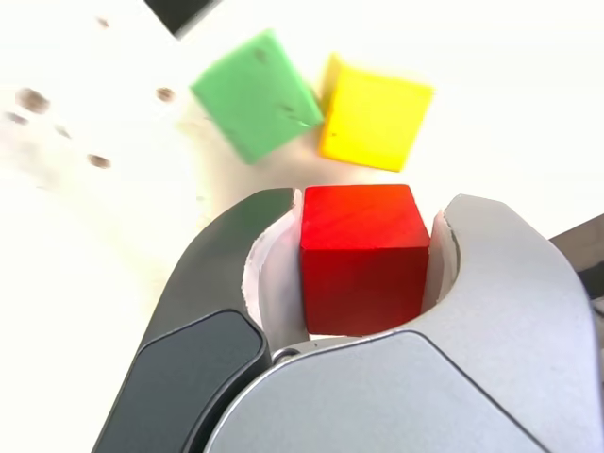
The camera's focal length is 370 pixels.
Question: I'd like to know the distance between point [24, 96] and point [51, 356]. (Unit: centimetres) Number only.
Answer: 21.1

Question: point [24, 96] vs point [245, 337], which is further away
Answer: point [24, 96]

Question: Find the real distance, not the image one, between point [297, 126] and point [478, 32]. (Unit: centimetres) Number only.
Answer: 10.3

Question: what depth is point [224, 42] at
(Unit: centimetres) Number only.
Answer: 17.2

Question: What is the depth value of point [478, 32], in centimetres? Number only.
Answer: 17.6

